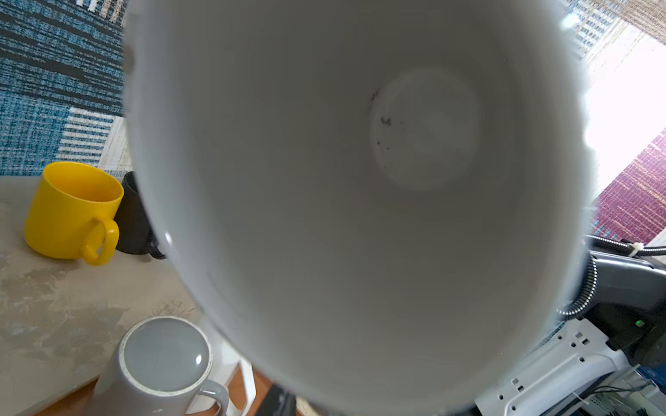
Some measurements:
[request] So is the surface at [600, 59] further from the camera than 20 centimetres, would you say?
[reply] Yes.
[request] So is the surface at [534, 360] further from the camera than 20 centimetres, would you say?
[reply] Yes.
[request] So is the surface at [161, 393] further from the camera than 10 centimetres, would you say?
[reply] Yes.
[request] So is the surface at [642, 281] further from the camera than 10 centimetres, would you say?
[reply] Yes.
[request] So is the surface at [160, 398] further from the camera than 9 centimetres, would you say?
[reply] Yes.
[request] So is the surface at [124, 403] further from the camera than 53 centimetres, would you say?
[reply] No.
